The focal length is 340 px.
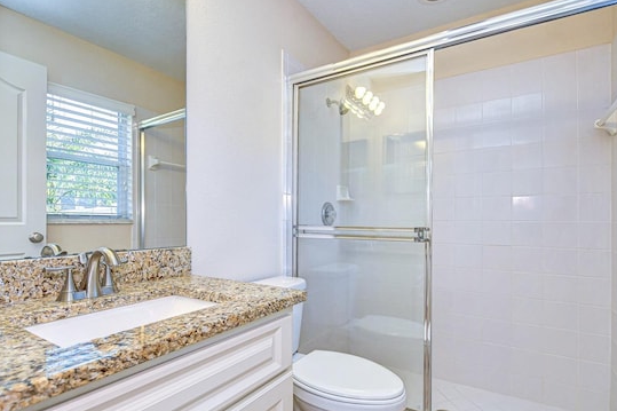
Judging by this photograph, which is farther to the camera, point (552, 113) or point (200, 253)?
point (552, 113)

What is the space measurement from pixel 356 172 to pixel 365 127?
0.28m

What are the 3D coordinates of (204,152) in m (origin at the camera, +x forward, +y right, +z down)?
(1.45, -0.45, -0.22)

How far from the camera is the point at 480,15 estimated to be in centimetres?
227

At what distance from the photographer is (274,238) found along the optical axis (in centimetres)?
186

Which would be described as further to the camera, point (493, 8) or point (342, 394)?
point (493, 8)

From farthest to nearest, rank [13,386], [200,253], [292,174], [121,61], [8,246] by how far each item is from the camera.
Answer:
[292,174] > [200,253] > [121,61] > [8,246] > [13,386]

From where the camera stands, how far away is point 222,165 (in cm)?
153

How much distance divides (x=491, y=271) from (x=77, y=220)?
7.43 ft

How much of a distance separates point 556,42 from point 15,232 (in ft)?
9.03

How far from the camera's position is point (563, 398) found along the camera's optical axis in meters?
1.98

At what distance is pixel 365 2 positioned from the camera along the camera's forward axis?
2071 millimetres

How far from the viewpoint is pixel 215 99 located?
59.6 inches

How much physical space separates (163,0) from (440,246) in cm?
211

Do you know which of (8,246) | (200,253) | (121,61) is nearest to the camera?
(8,246)

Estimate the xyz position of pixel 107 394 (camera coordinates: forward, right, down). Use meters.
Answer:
(0.55, -0.34, 0.32)

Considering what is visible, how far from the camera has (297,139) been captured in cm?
202

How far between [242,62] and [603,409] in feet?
8.79

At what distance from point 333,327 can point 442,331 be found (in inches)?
31.5

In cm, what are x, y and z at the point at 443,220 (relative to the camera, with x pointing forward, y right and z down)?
(238, 93, 11)

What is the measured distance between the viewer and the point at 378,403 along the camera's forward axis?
4.08ft

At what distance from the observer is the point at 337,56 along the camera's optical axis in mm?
2543

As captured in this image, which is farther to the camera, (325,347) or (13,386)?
(325,347)
